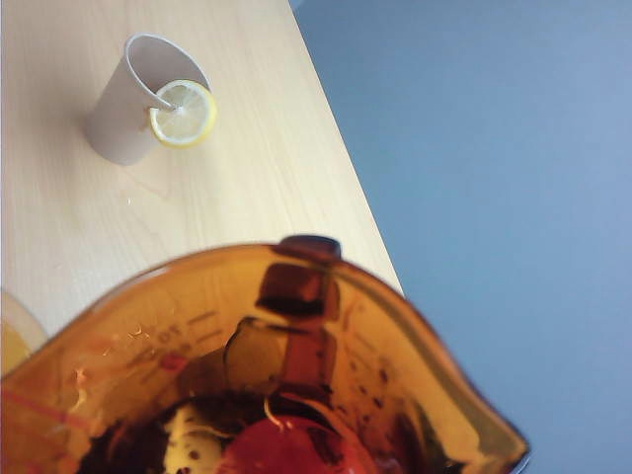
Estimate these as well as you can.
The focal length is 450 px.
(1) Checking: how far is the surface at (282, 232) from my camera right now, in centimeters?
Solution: Somewhere near 52.1 centimeters.
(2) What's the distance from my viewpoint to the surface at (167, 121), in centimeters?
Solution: About 33.2 centimeters from the camera.
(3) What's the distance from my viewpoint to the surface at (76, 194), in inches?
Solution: It's 13.8 inches away.
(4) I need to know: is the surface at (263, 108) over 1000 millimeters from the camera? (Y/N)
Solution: N
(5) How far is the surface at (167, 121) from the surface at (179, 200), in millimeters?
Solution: Just about 108 millimeters.
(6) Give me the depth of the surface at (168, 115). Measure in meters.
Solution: That's 0.332 meters.
